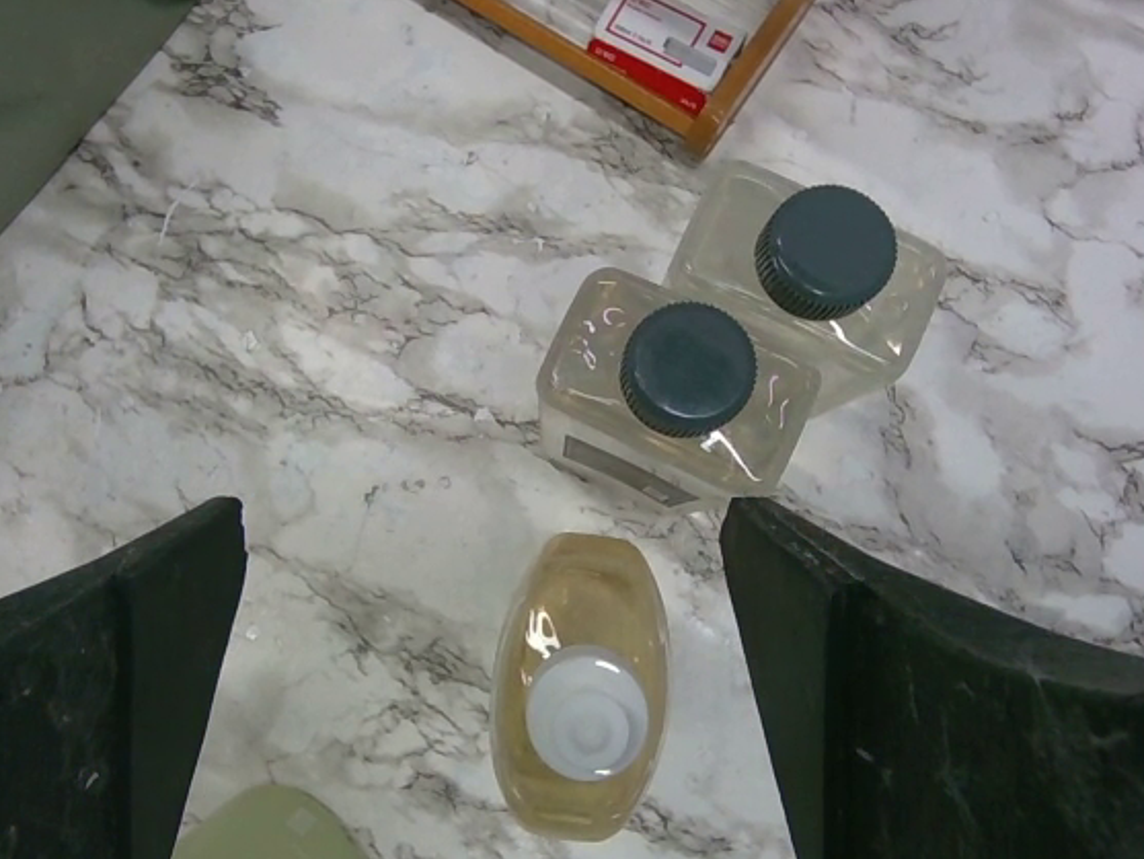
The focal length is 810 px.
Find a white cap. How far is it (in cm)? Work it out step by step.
Location: (588, 714)
Opposite edges: (587, 646), (587, 779)
Apparent span = 779 - 646 = 133 px
Actual span ≈ 3.1 cm
Depth = focal length * actual span / apparent span = 810 * 3.1 / 133 = 18.9 cm
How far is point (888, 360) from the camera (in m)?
0.228
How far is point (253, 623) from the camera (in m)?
0.381
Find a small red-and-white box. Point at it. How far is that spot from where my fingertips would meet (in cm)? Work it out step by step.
Where the fingertips would meet: pixel (484, 510), depth ≈ 14.9 cm
Small red-and-white box: pixel (662, 42), depth ≈ 39.8 cm
Ahead = object depth - fingertip depth = 39.8 - 14.9 = 24.9 cm
Right of the fingertips ≈ 7.7 cm
Down from the fingertips ≈ -20.1 cm
Straight-line distance = sqrt(ahead^2 + right^2 + down^2) = sqrt(24.9^2 + 7.7^2 + (-20.1)^2) = 32.9 cm
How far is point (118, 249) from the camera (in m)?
0.413
